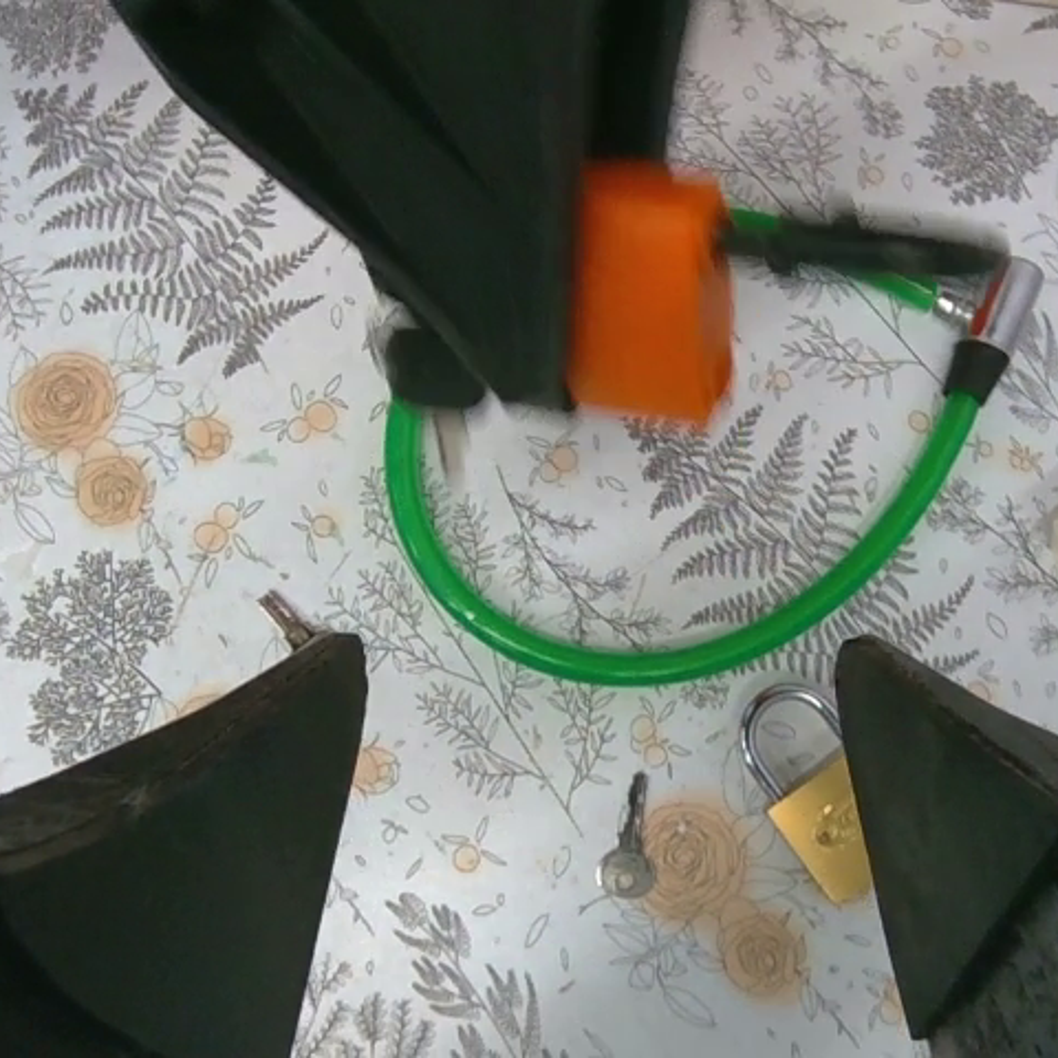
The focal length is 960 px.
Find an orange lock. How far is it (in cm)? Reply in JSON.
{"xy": [653, 303], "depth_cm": 14.7}
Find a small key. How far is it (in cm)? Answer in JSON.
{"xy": [627, 871], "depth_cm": 33.7}
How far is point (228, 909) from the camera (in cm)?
9.7
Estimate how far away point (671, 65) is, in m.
0.148
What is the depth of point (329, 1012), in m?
0.325
